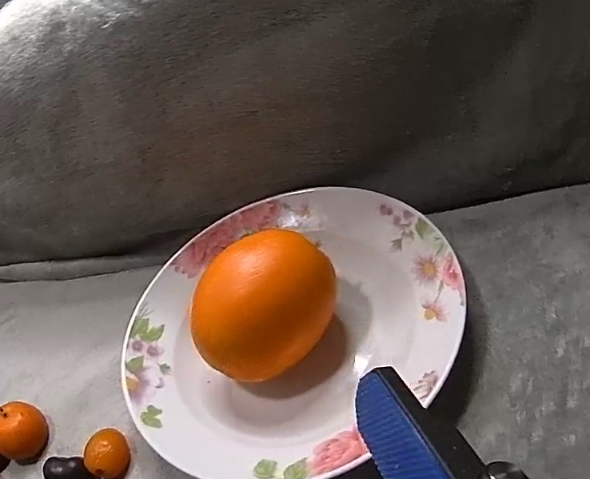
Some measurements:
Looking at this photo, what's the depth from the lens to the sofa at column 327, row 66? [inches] About 9.4 in
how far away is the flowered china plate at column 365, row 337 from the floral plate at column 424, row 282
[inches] About 1.6 in
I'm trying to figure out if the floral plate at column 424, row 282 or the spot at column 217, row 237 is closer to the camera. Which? The floral plate at column 424, row 282
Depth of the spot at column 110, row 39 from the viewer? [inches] About 9.0 in
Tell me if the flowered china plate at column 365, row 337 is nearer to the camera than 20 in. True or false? True
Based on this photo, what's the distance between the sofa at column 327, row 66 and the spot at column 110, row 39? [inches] About 4.4 in
